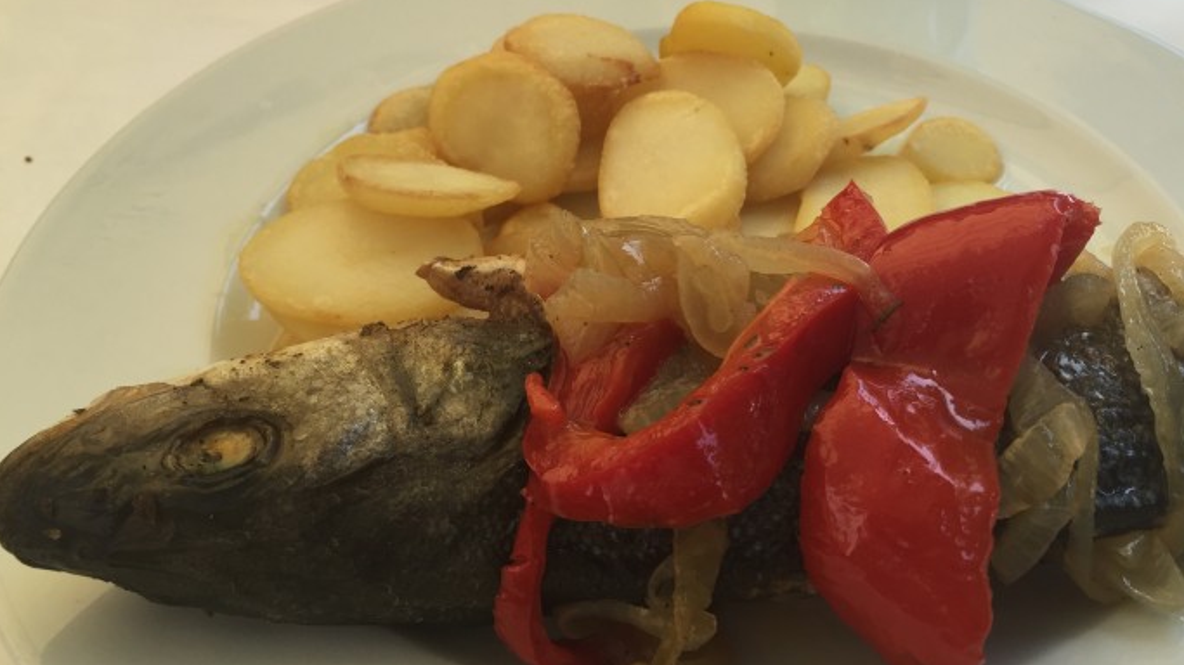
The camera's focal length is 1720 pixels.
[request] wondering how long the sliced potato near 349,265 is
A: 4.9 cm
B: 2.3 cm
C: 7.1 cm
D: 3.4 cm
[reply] A
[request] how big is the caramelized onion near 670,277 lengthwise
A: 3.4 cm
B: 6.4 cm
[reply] B
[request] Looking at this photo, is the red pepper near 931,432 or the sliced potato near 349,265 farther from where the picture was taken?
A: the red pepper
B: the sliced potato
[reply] B
